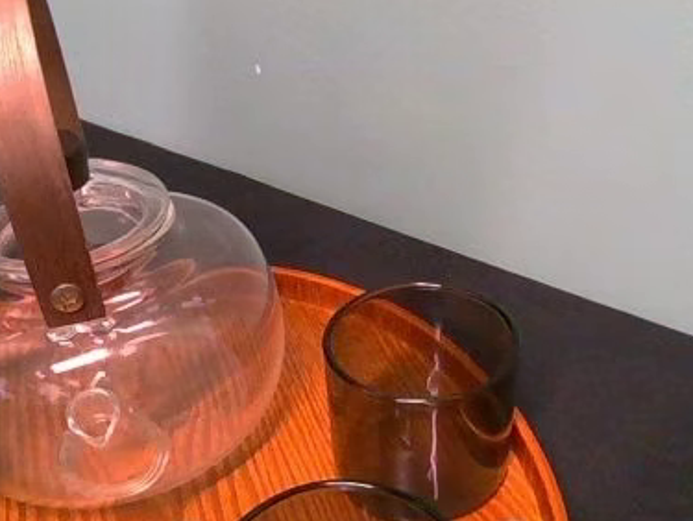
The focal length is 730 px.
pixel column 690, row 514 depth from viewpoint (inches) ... 9.8
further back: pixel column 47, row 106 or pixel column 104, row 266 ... pixel column 104, row 266
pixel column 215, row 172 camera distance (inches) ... 21.0
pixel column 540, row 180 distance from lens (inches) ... 14.7
